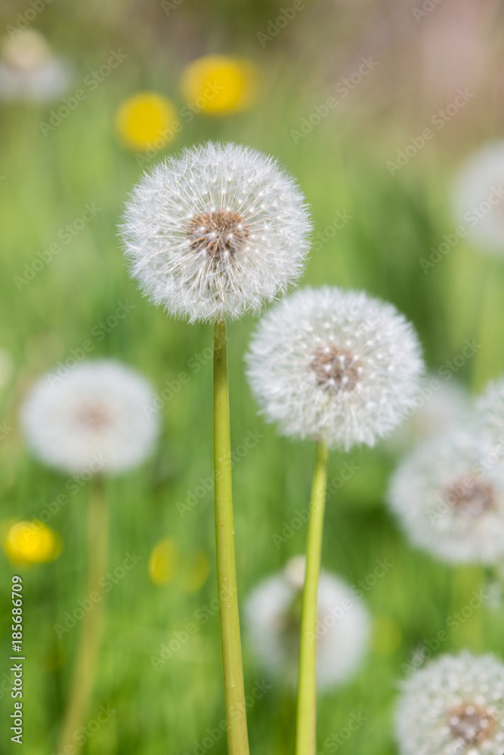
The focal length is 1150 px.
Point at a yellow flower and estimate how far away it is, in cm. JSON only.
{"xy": [220, 84], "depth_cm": 68.1}
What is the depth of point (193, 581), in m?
0.44
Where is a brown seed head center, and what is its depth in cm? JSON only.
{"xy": [218, 234], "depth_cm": 27.2}
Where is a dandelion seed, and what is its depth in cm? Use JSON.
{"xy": [216, 232], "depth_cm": 27.3}
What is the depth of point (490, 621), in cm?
44.1
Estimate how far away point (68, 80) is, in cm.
70.3
